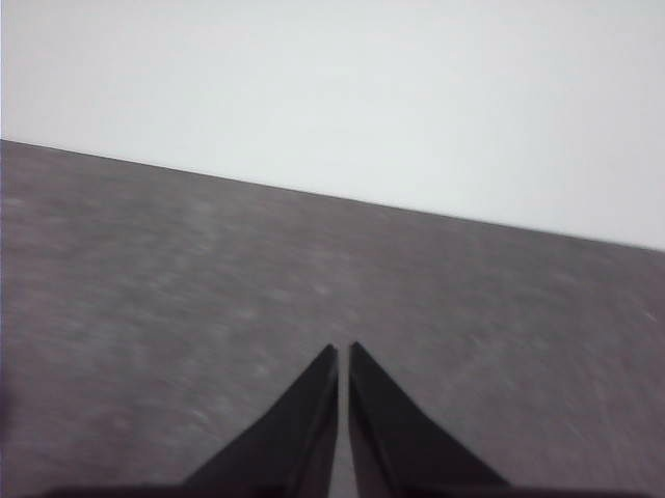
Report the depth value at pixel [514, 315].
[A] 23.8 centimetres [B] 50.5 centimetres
[B]
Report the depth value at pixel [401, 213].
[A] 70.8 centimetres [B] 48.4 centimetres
[A]
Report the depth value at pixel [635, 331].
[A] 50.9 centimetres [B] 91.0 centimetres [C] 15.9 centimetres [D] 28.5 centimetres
[A]
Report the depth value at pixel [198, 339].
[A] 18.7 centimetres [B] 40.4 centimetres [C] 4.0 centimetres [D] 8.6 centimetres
[B]
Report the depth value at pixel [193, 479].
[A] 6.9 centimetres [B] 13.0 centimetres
[A]
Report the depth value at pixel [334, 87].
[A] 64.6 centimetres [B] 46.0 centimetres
[A]
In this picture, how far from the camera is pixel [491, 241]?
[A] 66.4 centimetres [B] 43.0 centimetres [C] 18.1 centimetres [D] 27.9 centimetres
[A]
